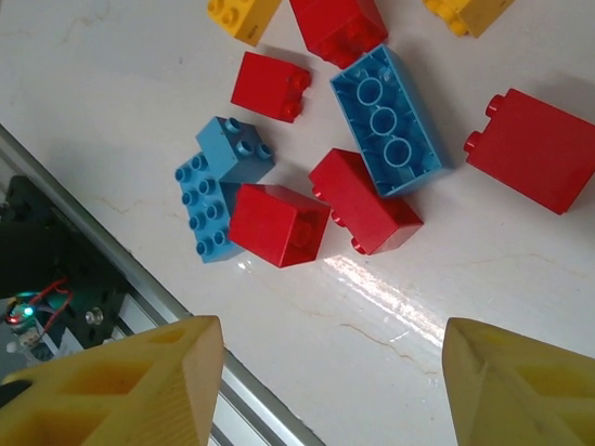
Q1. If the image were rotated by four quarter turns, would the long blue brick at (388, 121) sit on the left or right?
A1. right

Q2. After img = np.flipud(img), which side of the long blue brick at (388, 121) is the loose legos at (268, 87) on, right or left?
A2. left

